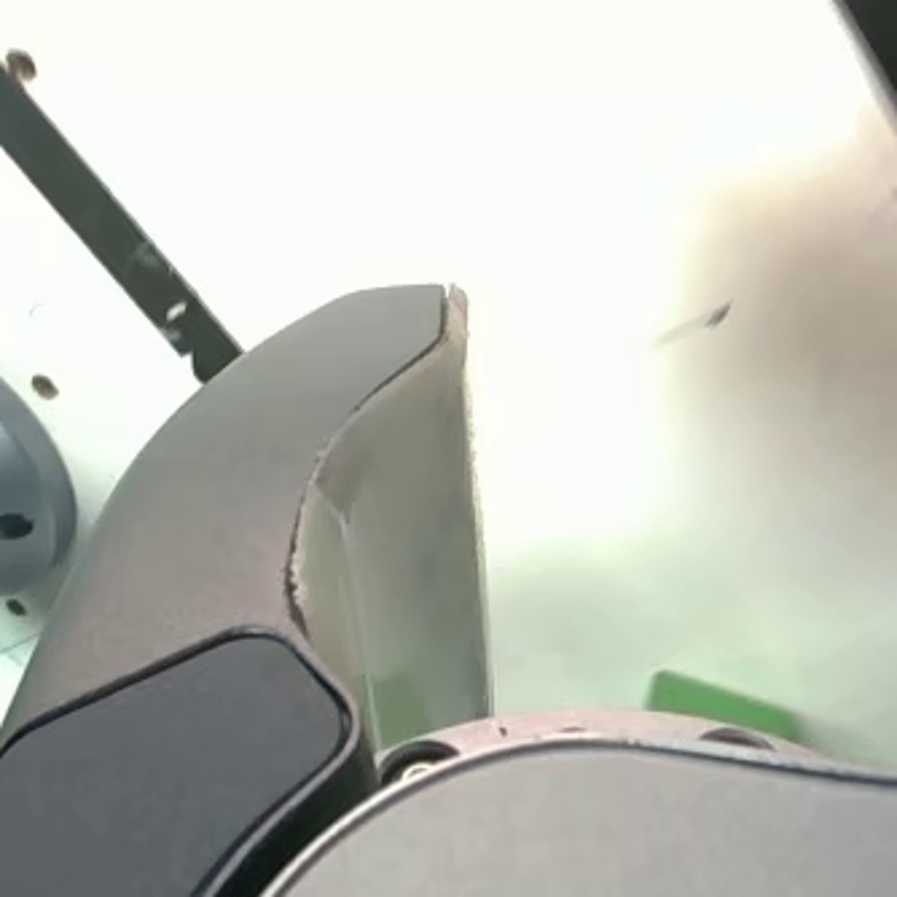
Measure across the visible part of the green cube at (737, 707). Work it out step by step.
Actual size ≈ 4.5 cm
Edge pixels: (648, 687), (805, 723)
Size in the image = √((805 − 648)² + (723 − 687)²) = 161 px
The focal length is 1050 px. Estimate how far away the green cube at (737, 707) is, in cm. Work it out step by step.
Distance = focal length × actual size / size in the image = 1050 × 4.5 / 161 = 29.3 cm
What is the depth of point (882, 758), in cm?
29.3
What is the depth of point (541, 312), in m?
0.254
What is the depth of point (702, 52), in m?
0.211
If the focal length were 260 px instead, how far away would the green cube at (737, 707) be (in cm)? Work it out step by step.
Distance = focal length × actual size / size in the image = 260 × 4.5 / 161 = 7.3 cm
